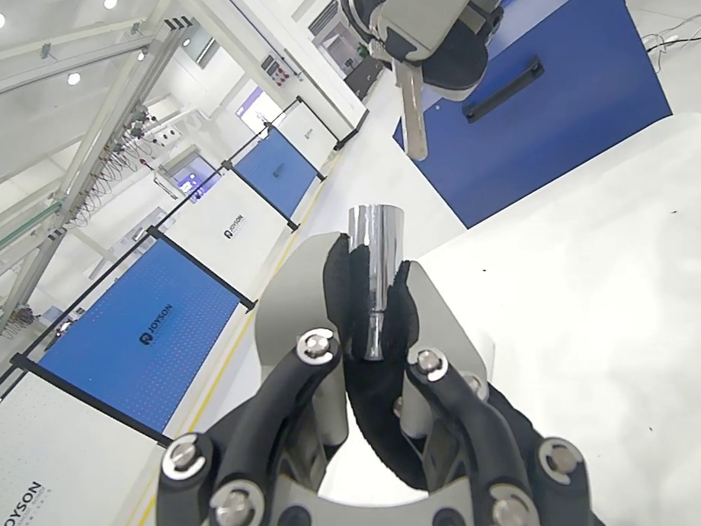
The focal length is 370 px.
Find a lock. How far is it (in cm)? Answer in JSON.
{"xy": [372, 272], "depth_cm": 12.3}
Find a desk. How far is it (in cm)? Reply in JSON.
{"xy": [671, 316], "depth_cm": 33.5}
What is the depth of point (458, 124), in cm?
65.7
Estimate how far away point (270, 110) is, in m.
6.303
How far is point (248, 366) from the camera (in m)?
2.700
